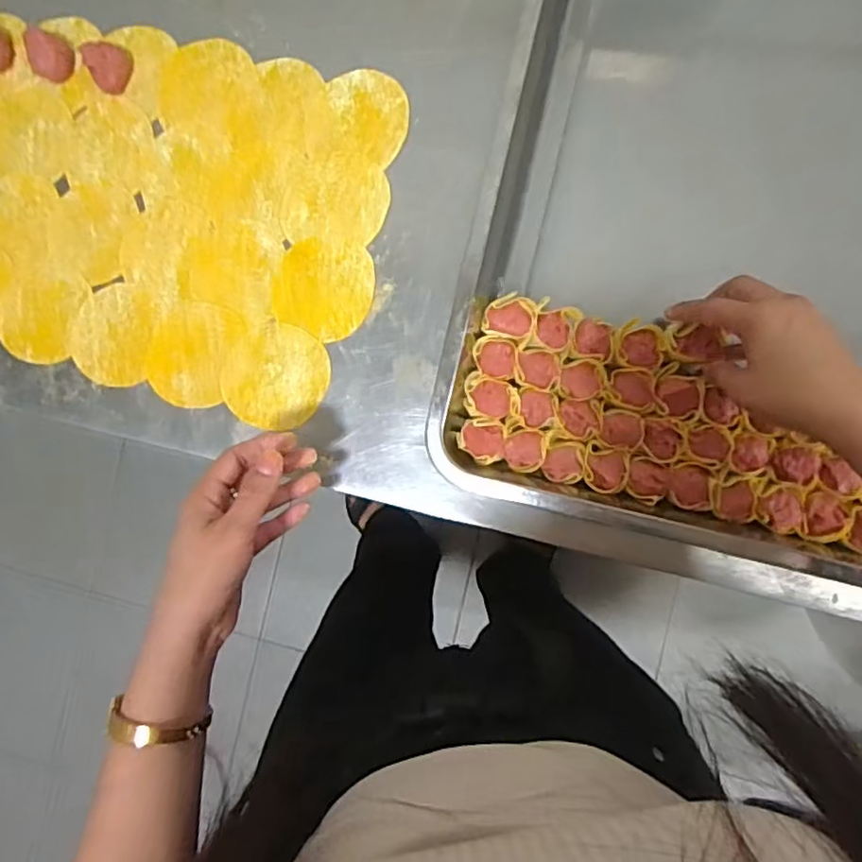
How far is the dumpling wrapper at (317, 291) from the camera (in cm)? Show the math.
Edges: (323, 241), (323, 343)
Actual span ≈ 8.1 cm
Span in the image = 343 - 241 = 102 px
Focal length ≈ 630 px
Distance from the camera = focal length × actual span / span in the image = 630 × 8.1 / 102 = 50.0 cm
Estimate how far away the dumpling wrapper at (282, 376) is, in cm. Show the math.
Edges: (220, 377), (330, 377)
Actual span ≈ 8.9 cm
Span in the image = 330 - 220 = 110 px
Distance from the camera = focal length × actual span / span in the image = 630 × 8.9 / 110 = 51.0 cm
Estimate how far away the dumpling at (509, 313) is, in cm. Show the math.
Edges: (484, 310), (535, 321)
Actual span ≈ 3.8 cm
Span in the image = √((535 - 484)² + (321 - 310)²) = 52 px
Distance from the camera = focal length × actual span / span in the image = 630 × 3.8 / 52 = 46.0 cm
